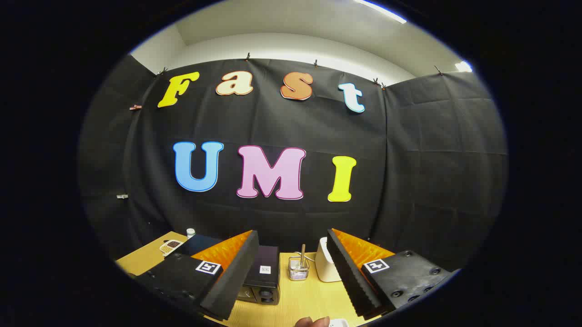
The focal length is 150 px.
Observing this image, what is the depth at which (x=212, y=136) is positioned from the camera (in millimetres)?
707

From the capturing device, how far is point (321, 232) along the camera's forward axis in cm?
81.3

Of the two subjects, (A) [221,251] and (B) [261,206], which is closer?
(A) [221,251]

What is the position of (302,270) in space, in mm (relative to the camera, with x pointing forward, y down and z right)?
(458, 461, 30)

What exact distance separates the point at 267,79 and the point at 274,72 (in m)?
0.082

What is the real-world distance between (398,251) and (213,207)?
1.242 metres

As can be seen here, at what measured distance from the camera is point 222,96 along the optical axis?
712 millimetres

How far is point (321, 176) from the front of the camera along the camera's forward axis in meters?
0.817

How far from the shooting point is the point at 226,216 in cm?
71.6

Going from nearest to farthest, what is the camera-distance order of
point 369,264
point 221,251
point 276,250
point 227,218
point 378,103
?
point 369,264
point 221,251
point 276,250
point 227,218
point 378,103

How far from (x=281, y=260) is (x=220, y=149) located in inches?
28.36

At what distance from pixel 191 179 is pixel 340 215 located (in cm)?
89.8

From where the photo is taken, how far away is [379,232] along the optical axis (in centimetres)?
86.5

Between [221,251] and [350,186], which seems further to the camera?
[350,186]

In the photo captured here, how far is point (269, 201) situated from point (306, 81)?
0.869 meters

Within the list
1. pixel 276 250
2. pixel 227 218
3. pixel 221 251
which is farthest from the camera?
pixel 227 218

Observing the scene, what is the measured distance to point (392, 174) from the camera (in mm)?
863

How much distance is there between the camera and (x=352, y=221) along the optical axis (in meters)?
0.856

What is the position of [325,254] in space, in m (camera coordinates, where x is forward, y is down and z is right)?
(0.454, 0.355, 0.111)

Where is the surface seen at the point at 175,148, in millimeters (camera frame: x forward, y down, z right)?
(658, -139, -700)

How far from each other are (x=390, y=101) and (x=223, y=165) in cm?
127.2

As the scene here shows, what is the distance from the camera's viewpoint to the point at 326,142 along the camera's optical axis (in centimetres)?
82.6

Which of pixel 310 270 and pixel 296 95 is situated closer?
pixel 310 270
